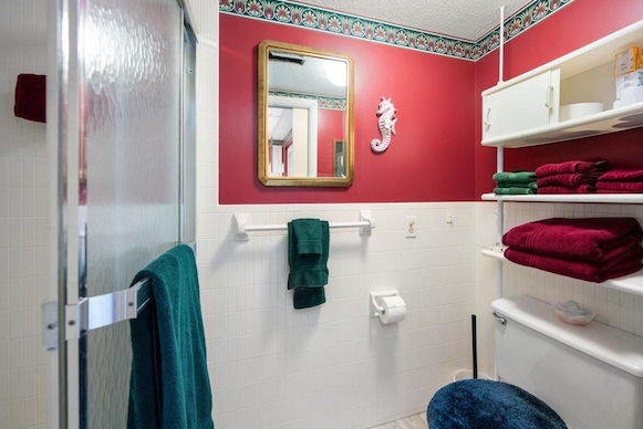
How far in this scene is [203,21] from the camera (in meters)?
1.30

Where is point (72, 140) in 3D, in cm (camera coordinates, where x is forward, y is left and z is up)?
(47, 39, 12)

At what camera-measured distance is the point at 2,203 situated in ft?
3.49

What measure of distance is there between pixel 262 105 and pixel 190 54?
35 cm

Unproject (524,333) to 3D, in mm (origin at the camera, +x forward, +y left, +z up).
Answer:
(1182, -849, -496)

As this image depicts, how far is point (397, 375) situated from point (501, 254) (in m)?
0.87

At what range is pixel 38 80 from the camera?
1.06 m

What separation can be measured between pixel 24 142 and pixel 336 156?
120cm

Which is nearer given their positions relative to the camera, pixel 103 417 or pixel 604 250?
pixel 103 417

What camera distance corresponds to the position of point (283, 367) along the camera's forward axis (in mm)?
1434

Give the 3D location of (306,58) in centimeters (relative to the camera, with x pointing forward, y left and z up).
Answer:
(141, 7, 76)

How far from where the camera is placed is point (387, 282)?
1.56 m

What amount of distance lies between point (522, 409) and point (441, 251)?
81cm

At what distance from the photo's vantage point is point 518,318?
1183 millimetres

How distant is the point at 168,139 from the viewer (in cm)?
99

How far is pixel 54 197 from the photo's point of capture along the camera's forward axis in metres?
0.47

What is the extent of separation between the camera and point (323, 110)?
56.7 inches

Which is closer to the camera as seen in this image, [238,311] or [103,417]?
[103,417]

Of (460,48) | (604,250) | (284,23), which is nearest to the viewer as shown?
(604,250)

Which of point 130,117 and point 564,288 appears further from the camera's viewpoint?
point 564,288

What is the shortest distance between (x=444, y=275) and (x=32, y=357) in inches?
73.6

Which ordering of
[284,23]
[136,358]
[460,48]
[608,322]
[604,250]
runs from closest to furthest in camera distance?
1. [136,358]
2. [604,250]
3. [608,322]
4. [284,23]
5. [460,48]

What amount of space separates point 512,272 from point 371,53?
1364 mm
